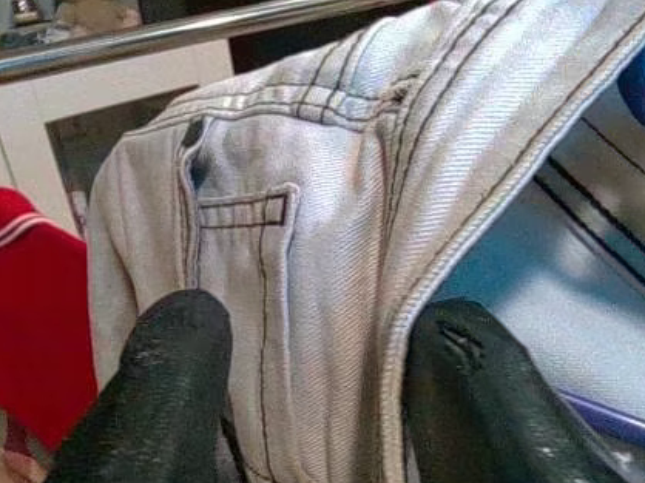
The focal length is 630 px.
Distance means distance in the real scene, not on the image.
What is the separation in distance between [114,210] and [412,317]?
112 millimetres

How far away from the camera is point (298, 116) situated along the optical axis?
0.137 meters

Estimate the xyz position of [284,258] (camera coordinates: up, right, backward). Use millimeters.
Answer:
(-3, -7, -114)

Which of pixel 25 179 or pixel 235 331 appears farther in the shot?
pixel 25 179

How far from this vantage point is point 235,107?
0.153m

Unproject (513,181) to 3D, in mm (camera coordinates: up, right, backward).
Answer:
(8, 27, -92)

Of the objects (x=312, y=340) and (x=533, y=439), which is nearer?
(x=533, y=439)

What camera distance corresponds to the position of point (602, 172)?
0.120 metres

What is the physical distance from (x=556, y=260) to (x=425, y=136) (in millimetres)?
34

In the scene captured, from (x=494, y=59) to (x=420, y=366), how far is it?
0.186ft

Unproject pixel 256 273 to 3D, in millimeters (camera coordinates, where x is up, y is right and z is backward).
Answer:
(-6, -13, -119)

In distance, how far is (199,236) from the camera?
138mm

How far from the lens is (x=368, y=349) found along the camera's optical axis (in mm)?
97

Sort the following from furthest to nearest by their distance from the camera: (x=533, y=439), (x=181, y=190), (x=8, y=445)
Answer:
(x=8, y=445), (x=181, y=190), (x=533, y=439)

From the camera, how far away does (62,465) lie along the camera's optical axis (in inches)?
2.36

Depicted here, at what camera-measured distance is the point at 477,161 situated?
0.099 meters

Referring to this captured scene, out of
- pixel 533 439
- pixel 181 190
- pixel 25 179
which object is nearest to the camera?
pixel 533 439

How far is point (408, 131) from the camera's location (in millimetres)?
113

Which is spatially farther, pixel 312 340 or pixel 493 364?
pixel 312 340

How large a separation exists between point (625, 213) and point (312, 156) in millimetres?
58

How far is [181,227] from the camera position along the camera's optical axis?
0.144 meters

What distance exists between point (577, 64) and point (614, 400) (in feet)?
0.177

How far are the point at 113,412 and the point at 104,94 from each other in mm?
823
